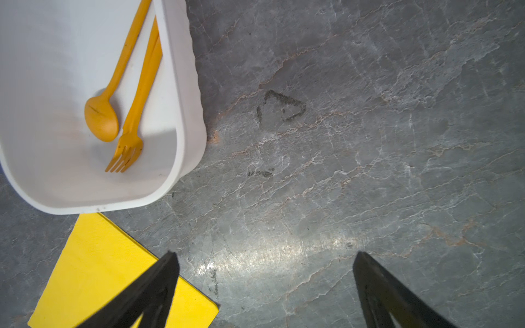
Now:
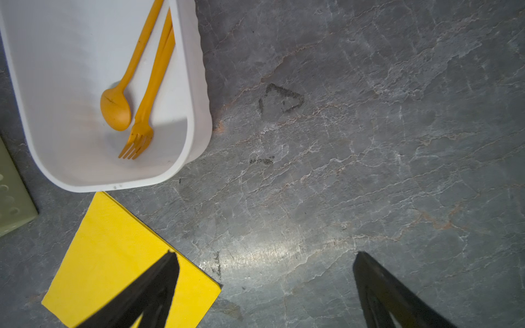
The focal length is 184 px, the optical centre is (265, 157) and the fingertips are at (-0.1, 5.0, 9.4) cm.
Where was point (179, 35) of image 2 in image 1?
[165, 39]
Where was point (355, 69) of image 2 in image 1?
[361, 74]
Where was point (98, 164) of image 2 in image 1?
[83, 180]
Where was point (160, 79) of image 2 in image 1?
[149, 85]
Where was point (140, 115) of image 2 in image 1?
[128, 125]
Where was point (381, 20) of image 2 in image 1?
[390, 21]
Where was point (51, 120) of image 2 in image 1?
[28, 134]
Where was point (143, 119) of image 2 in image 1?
[131, 129]
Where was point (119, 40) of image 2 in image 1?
[104, 43]
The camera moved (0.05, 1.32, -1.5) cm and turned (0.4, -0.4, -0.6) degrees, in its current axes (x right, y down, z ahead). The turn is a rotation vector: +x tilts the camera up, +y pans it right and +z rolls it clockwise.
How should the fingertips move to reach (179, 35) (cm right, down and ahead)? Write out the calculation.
Same point in image 1: (165, 39)
Lens distortion: small, but non-square pixels can throw off triangulation
Depth by eye ≈ 13.6 cm
Right of the camera ≈ -6.4 cm
Down from the camera ≈ -8.5 cm
From the fingertips = (right, down, depth) − fingertips = (-6.4, -8.5, 13.6) − (-0.1, 5.0, 9.4) = (-6.3, -13.5, 4.2) cm
Between the fingers? no
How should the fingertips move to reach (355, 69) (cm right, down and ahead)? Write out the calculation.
Same point in image 1: (361, 74)
Lens distortion: small
Corrected for the turn = (361, 74) rotated by (-0.4, 0.4, 0.6) degrees = (363, 76)
Disparity in x = 363 − 355 = 8 px, too small to triangulate
Depth by eye ≈ 18.4 cm
Right of the camera ≈ 8.9 cm
Down from the camera ≈ -8.3 cm
From the fingertips = (right, down, depth) − fingertips = (8.9, -8.3, 18.4) − (-0.1, 5.0, 9.4) = (9.0, -13.3, 9.0) cm
Between the fingers? no
